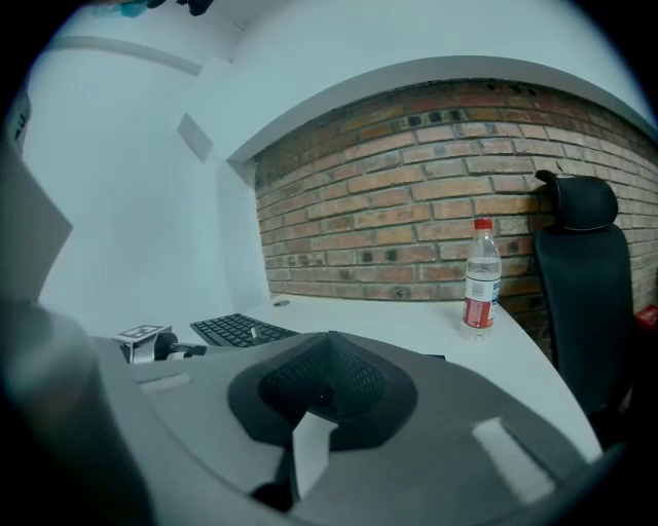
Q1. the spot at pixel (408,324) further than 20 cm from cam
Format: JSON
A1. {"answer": true}

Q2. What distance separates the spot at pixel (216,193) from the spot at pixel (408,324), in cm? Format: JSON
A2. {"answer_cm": 88.9}

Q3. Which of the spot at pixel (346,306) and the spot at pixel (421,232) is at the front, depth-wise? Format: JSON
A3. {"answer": "spot at pixel (421,232)"}

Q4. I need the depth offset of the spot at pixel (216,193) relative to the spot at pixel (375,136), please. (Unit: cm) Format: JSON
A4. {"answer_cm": 15.0}

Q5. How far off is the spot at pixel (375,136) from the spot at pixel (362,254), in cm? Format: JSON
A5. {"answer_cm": 41.7}

